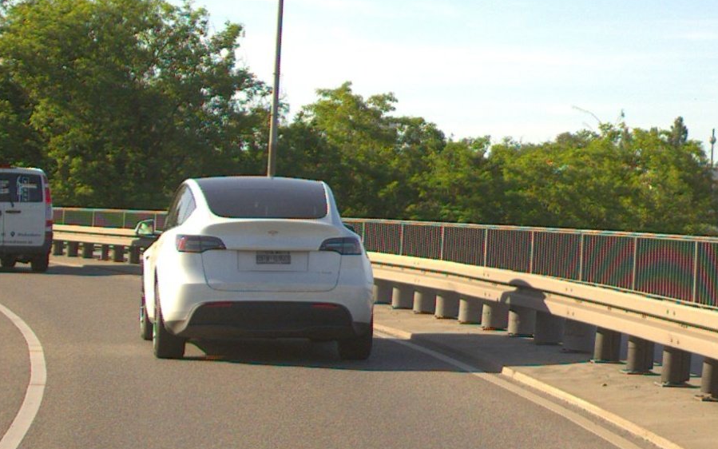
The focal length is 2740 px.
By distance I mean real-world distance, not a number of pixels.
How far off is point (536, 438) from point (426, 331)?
1131 cm

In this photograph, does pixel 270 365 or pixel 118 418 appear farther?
pixel 270 365

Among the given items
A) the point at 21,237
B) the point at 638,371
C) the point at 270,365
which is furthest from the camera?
the point at 21,237

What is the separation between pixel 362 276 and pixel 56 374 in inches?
115

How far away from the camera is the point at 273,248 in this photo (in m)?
23.1

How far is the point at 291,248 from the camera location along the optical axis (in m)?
23.2

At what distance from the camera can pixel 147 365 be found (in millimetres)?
22990

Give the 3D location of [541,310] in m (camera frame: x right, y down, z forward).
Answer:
(1.78, 0.83, 26.57)

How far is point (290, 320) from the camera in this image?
2308cm

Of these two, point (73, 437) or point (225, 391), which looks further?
point (225, 391)

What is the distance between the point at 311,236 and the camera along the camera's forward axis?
23.1m

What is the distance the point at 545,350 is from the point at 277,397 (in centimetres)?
532

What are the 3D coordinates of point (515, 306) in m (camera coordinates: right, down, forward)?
(1.60, 0.83, 27.96)

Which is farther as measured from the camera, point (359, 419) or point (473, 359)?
point (473, 359)

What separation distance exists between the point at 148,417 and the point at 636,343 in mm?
6065

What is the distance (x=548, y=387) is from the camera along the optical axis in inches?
816

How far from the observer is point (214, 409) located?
61.1 feet

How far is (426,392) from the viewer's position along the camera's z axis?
2052cm

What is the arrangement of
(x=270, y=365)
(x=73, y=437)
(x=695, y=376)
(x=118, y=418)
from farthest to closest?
1. (x=270, y=365)
2. (x=695, y=376)
3. (x=118, y=418)
4. (x=73, y=437)

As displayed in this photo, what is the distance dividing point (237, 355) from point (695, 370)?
547 centimetres

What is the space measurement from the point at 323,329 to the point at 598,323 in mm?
2542

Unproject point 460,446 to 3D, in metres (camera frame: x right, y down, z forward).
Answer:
(0.61, 1.32, 16.38)

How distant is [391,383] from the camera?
2128cm
